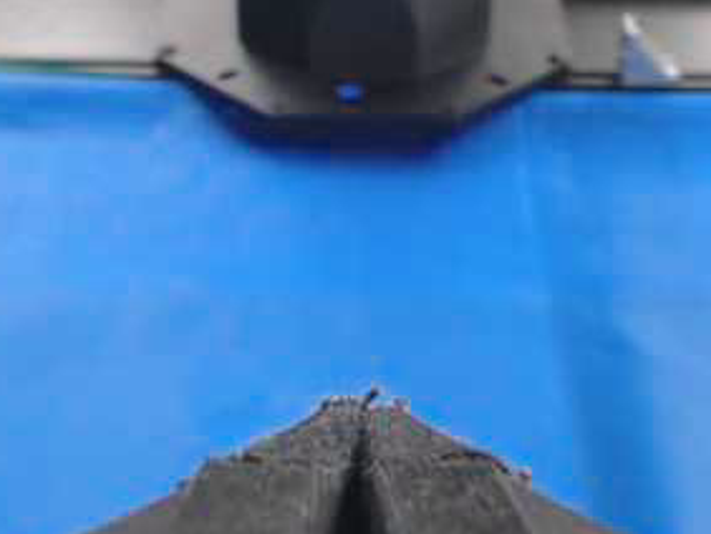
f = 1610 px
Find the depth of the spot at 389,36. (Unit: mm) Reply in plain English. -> Looking through the camera, the spot at 389,36 is about 791 mm away.
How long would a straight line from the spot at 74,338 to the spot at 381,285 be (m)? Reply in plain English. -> The distance of the spot at 74,338 from the spot at 381,285 is about 0.135 m.
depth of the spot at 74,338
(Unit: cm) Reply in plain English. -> Measured from the camera, the spot at 74,338 is 67.1 cm away.
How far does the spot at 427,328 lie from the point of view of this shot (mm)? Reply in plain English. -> Seen from the camera, the spot at 427,328 lies at a depth of 681 mm.
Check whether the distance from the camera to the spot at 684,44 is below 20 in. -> No.
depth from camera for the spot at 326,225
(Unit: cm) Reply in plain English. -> The range from the camera to the spot at 326,225 is 73.9 cm.
